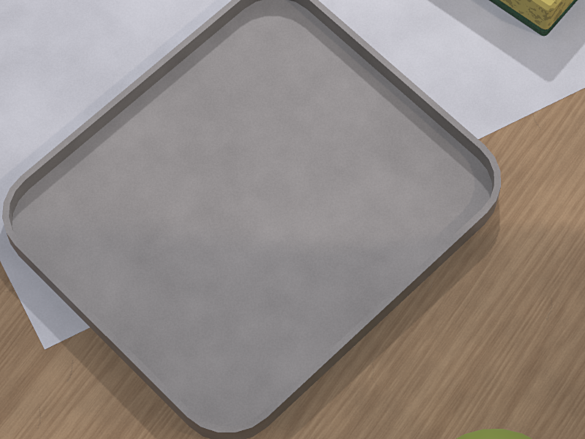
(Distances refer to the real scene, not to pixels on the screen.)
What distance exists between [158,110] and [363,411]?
196 millimetres

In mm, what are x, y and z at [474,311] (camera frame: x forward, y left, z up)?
(922, -91, -46)

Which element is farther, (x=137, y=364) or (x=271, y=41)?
(x=271, y=41)

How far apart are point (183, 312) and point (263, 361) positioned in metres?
0.05

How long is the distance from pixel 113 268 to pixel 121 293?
0.048 ft

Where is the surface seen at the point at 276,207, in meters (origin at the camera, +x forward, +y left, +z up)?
(0.943, 0.008, 0.006)

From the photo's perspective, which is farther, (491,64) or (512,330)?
(491,64)

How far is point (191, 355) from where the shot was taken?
91.0 centimetres

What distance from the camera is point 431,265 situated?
91.7 cm

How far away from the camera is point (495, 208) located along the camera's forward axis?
37.21 inches

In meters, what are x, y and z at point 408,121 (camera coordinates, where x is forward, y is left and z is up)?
(0.963, -0.061, 0.051)

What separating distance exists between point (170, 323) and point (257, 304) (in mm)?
44

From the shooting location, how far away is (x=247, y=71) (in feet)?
3.20

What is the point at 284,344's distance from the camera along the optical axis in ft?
2.99

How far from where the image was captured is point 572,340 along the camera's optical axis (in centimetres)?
91.5

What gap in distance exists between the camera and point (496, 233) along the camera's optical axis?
36.98 inches

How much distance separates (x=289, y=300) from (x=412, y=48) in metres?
0.16

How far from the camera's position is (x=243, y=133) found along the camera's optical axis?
37.83 inches

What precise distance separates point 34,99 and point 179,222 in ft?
0.35

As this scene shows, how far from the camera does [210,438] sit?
0.90m

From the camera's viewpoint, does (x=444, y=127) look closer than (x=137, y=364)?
No
